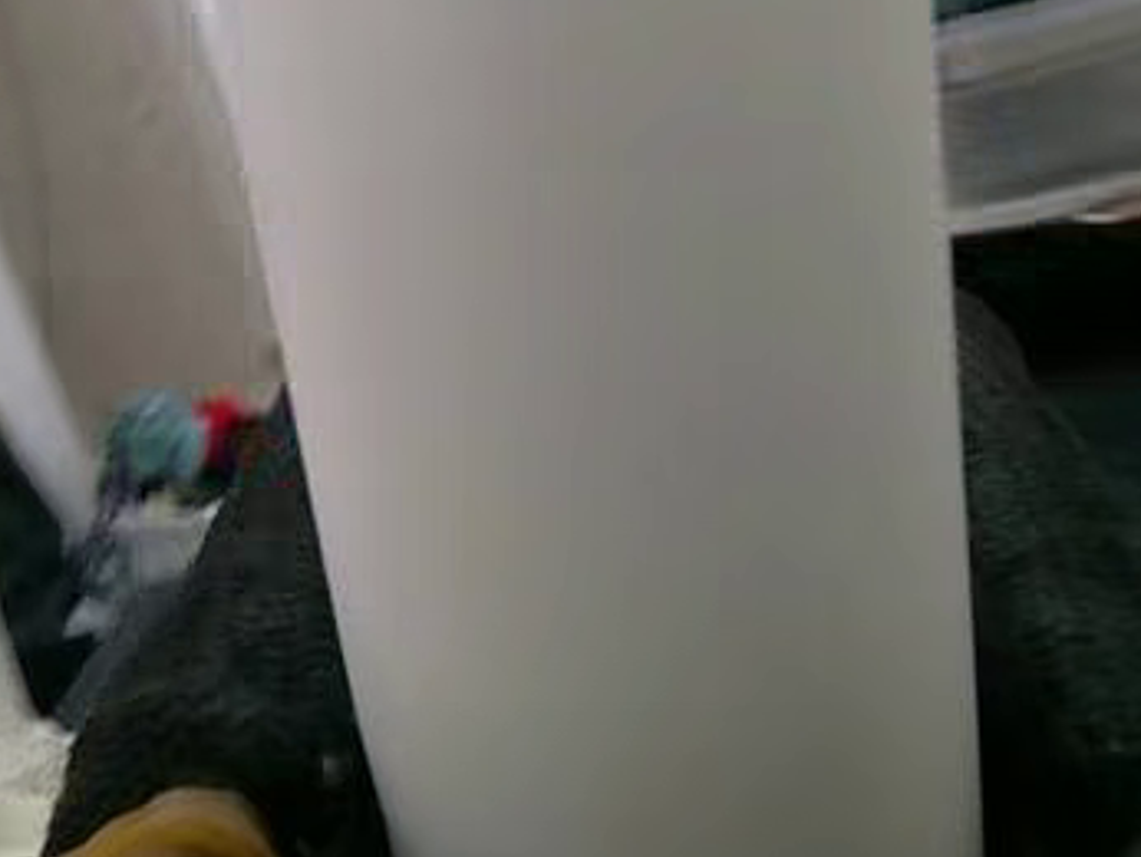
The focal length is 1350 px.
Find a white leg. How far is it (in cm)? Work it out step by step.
Location: (591, 298)
Endpoints: (282, 342), (950, 297)
Apparent size = sqrt((950 - 282)^2 + (342 - 297)^2) = 670 px
Real size ≈ 3.2 cm
Depth = focal length * real size / apparent size = 1350 * 3.2 / 670 = 6.4 cm
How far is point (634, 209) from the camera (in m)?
0.064
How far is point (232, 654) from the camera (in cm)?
6.0
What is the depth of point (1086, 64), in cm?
85.8
